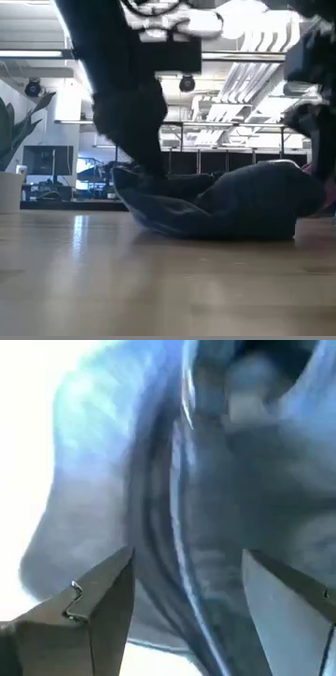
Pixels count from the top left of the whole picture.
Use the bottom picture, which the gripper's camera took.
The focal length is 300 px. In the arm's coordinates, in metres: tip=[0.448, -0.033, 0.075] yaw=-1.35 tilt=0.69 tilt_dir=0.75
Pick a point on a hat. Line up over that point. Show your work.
Hat: at (188, 569)
Spot straight below the gripper: (232, 570)
Gap right in the image ≈ -0.025 m
Gap up in the image ≈ 0.001 m
Image right, in the arm's axes = (cos(yaw), sin(yaw)) = (cos(-1.35), sin(-1.35)) = (0.219, -0.976)
Image up, in the arm's axes = (-sin(yaw), cos(yaw)) = (0.976, 0.219)
Move = gap right × image right + gap up × image up = -0.025 × (0.219, -0.976) + 0.001 × (0.976, 0.219) = (-0.004, 0.025) m
Target = tip + move = (0.448, -0.033) + (-0.004, 0.025) = (0.444, -0.008) m
Length of the move = √((-0.004)² + 0.025²) = 0.025 m
Lined up already (within 0.02 m)? 0.025 ≥ 0.02, so no
